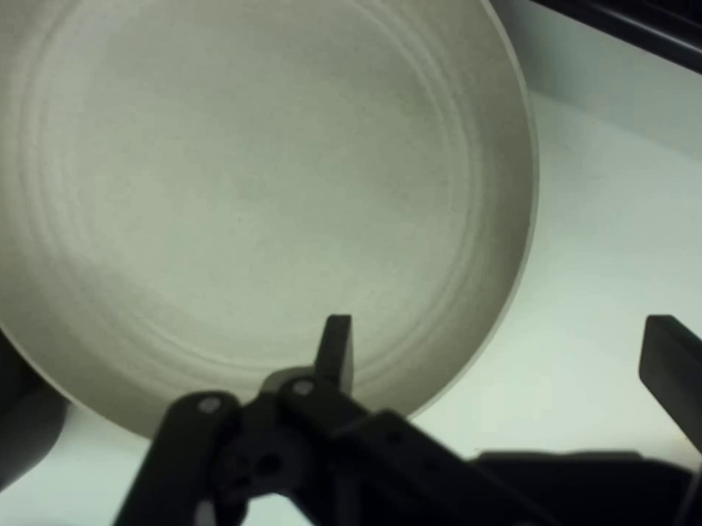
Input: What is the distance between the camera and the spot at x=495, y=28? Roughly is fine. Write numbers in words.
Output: Twenty centimetres.
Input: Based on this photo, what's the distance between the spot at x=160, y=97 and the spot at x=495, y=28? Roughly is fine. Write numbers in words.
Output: Fifteen centimetres.
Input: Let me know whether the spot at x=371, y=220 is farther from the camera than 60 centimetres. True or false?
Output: False.
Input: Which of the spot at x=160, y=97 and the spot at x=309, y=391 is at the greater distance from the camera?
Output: The spot at x=160, y=97.
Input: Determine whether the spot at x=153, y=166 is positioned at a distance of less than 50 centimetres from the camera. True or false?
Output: True.
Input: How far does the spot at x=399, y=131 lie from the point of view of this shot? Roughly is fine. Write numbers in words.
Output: Twenty-four centimetres.
